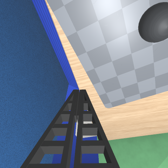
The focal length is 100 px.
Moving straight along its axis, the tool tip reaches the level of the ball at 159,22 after 11.4 centimeters.
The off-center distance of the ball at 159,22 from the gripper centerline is 12.5 centimeters right.
